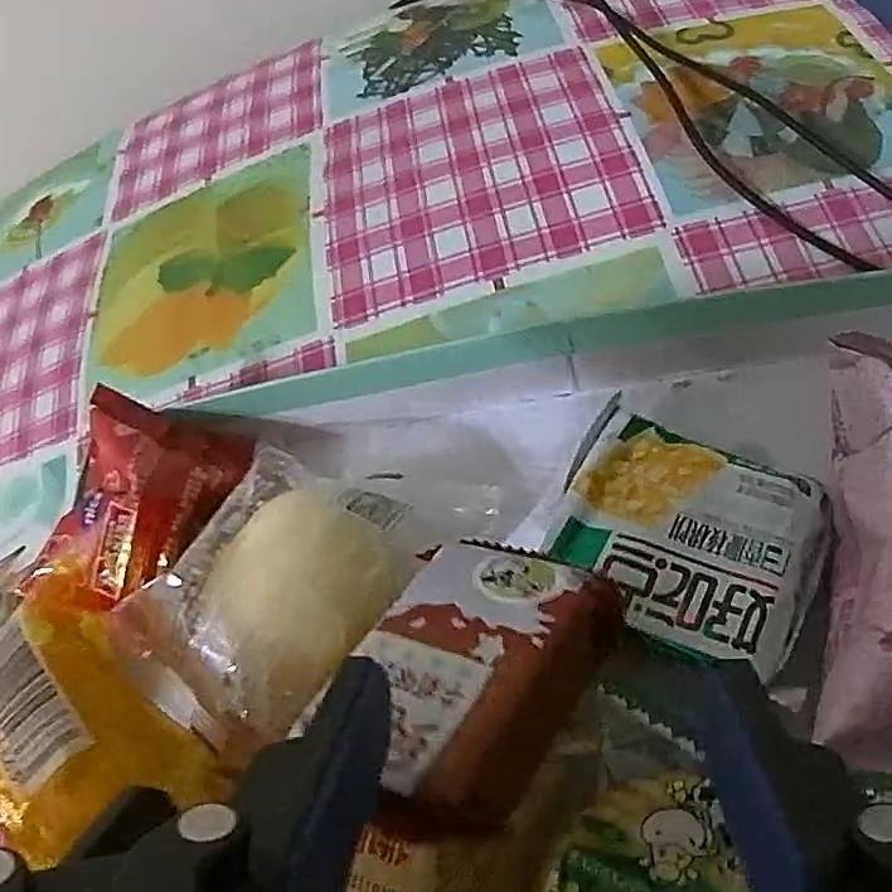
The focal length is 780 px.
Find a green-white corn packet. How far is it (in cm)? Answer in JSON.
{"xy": [701, 539], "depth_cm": 17.6}
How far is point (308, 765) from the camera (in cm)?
8.7
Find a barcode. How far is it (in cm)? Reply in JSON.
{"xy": [58, 716], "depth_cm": 14.1}
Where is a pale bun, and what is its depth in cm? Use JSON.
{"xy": [295, 581], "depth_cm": 18.5}
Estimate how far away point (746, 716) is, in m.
0.093
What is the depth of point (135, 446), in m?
0.210
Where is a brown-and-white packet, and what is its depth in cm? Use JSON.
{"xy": [486, 678], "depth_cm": 14.2}
